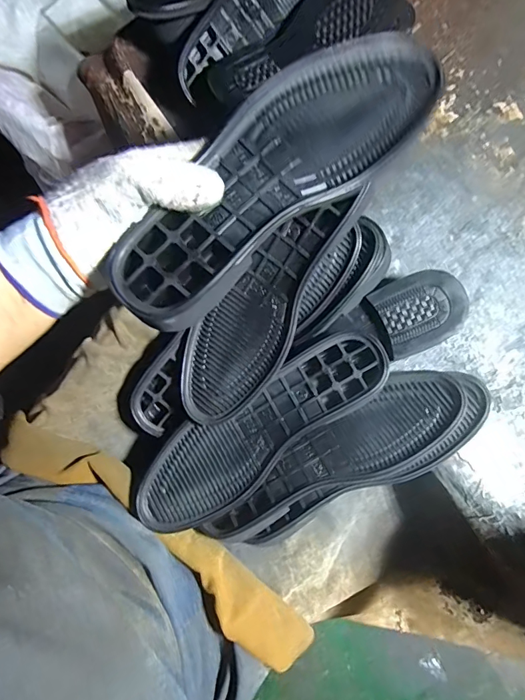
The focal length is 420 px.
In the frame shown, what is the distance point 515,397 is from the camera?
43.9 centimetres

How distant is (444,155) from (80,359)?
1.603ft

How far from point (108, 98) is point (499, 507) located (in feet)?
2.15

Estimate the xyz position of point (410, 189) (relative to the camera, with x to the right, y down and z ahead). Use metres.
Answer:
(0.172, -0.184, 0.517)

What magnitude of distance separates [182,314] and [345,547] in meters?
0.35

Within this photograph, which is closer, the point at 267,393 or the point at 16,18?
the point at 267,393

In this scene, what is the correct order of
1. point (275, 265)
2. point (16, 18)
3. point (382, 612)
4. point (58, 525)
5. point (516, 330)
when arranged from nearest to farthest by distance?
point (58, 525), point (275, 265), point (516, 330), point (382, 612), point (16, 18)

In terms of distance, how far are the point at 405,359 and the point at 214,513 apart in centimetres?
25.7

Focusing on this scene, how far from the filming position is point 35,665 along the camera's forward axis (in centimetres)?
17.2

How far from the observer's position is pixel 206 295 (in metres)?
0.29

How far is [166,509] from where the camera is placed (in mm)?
410

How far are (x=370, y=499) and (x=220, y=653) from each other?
23.9cm

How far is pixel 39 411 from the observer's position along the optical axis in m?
0.46

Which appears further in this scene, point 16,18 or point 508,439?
point 16,18

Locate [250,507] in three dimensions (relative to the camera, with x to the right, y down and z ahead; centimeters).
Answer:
(-1.3, 16.5, 41.8)

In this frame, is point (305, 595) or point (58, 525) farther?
point (305, 595)

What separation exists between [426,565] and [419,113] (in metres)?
0.47

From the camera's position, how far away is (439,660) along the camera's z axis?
2.644 ft

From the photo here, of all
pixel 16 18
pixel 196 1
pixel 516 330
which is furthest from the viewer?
pixel 16 18

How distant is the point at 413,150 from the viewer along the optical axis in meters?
0.53

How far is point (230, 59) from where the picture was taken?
49.7 centimetres

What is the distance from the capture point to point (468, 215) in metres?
0.51

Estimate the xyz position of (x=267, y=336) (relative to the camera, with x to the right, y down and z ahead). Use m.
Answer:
(0.004, -0.011, 0.419)
